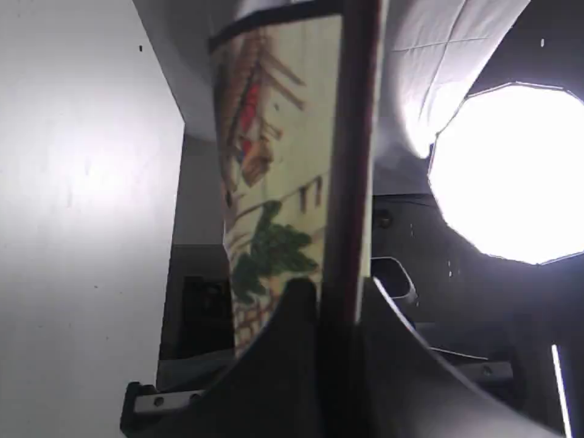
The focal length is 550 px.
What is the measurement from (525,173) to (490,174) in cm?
18.1

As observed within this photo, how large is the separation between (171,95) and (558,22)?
4.075m

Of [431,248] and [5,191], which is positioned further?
[431,248]

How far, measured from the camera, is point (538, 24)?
13.259ft

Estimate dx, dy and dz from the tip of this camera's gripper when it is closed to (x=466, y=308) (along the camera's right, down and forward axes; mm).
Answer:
(1489, 744, 4559)

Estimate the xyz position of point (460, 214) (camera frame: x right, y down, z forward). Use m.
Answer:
(0.918, -0.024, 2.943)

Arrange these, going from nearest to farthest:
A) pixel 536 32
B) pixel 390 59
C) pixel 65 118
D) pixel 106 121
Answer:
pixel 65 118
pixel 106 121
pixel 390 59
pixel 536 32

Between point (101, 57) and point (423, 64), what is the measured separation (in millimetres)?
1912

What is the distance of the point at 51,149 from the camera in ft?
1.138

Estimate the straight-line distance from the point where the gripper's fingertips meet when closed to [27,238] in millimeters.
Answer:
256

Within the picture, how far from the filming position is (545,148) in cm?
292.0

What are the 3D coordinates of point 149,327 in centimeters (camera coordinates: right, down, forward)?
(-14.5, 11.0, 57.8)

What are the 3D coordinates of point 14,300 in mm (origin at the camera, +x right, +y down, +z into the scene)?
(-150, 44, 312)

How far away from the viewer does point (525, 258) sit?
2844mm

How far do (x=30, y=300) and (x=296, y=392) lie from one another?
0.974 ft

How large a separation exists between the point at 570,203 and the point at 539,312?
199.0 centimetres

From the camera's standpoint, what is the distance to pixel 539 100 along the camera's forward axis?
2.998 meters

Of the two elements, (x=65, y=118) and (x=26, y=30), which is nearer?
(x=26, y=30)

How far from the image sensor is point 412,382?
0.076 meters

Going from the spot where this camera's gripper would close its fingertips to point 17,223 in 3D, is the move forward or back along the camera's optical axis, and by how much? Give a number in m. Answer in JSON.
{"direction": "forward", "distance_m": 0.189}

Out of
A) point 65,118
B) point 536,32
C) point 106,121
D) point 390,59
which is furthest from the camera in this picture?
point 536,32

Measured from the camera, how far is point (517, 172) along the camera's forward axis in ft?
9.580

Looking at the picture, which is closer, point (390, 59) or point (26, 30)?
point (26, 30)

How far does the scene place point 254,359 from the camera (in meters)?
0.084

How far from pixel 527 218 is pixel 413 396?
120.46 inches

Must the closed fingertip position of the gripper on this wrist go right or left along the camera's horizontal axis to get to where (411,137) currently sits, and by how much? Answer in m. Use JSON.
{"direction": "right", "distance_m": 0.622}

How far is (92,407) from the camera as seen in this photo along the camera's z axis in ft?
1.409
